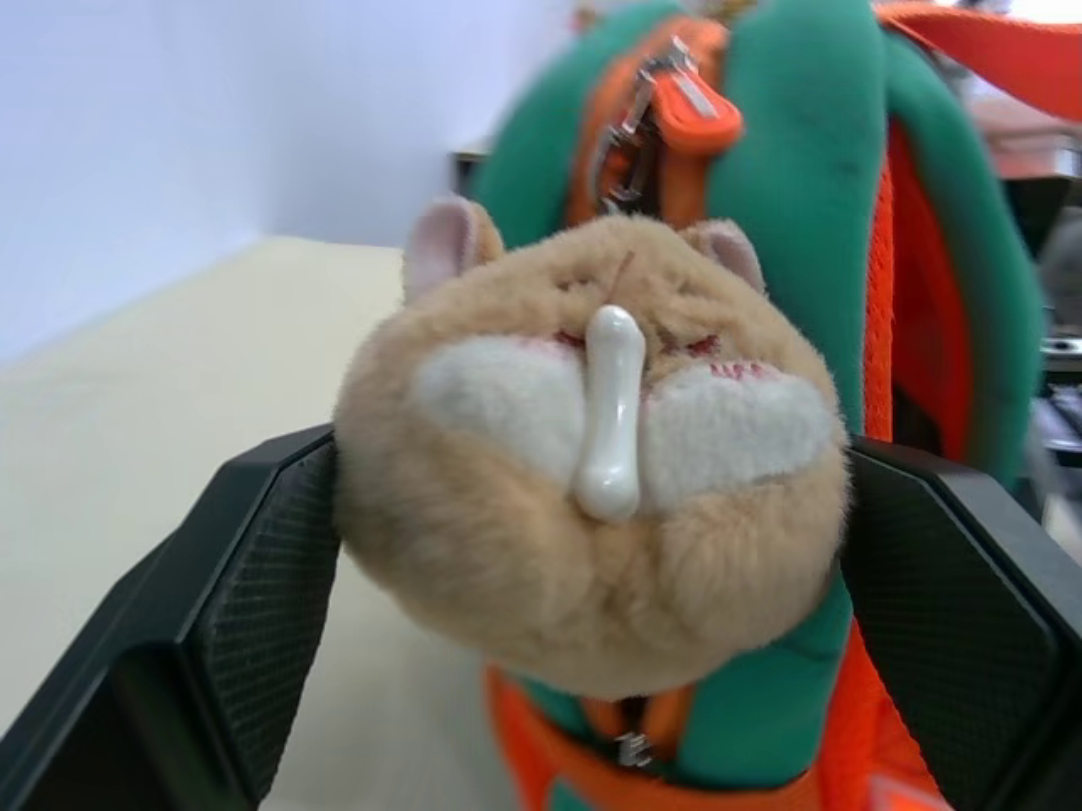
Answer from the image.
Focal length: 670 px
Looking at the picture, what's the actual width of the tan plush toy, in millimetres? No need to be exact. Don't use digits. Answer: Sixty-six millimetres.
